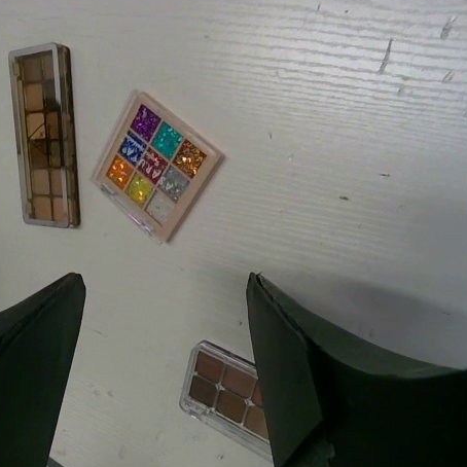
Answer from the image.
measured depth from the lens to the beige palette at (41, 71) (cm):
29
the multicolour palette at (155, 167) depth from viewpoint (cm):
25
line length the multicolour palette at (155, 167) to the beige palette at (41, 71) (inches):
5
